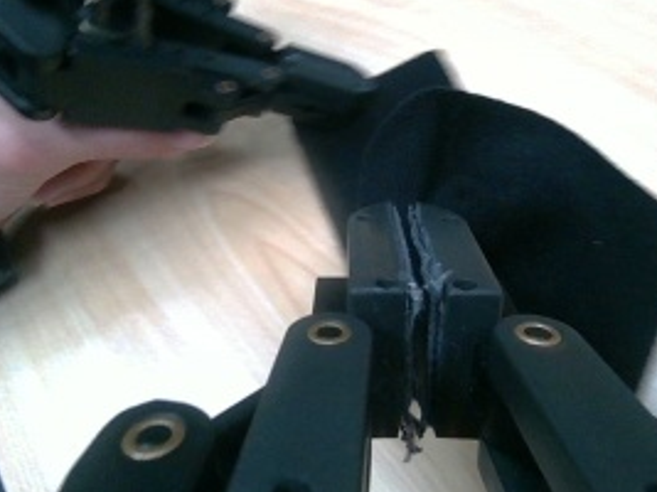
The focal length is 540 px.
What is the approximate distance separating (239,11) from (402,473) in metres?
0.260

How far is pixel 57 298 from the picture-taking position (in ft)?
0.765

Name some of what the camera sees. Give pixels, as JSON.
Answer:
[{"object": "sock", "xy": [552, 212]}]

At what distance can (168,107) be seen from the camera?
186 millimetres

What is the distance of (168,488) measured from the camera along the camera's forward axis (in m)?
0.051

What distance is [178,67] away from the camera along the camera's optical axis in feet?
0.582

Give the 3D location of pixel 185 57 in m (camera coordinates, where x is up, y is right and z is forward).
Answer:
(0.065, -0.049, 0.182)

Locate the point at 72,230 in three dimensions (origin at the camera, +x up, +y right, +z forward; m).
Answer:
(0.008, -0.118, 0.252)

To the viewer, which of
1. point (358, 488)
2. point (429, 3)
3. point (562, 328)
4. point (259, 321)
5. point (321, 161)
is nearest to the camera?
point (358, 488)

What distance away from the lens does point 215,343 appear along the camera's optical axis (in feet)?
0.661

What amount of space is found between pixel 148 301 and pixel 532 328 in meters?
0.178

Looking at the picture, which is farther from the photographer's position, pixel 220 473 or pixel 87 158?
pixel 87 158

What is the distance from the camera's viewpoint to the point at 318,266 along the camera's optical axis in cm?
20.5

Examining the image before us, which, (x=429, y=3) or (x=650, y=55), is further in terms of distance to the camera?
(x=429, y=3)

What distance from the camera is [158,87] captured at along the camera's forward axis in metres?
0.179

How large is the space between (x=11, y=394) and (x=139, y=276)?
6.5cm

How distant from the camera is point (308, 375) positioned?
0.064m

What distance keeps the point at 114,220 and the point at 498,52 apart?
19.0 cm
